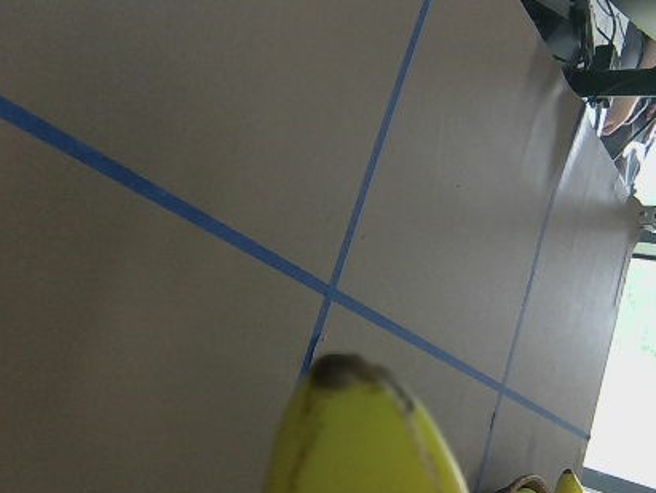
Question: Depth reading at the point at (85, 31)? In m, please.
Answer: 0.396

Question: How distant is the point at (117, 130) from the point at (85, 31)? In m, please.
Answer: 0.058

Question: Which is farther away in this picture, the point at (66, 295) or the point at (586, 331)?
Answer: point at (586, 331)

